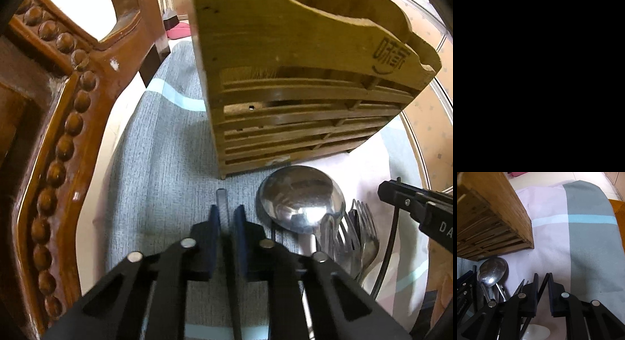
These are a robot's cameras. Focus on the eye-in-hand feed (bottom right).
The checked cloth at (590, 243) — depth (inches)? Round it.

5 inches

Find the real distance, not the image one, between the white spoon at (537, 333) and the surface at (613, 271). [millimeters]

134 millimeters

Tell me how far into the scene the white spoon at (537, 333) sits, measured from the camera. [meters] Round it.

0.11 meters

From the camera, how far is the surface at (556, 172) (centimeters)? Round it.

78 centimeters

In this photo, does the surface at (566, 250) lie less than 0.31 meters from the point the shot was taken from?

yep

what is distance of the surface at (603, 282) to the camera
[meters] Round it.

0.11 meters

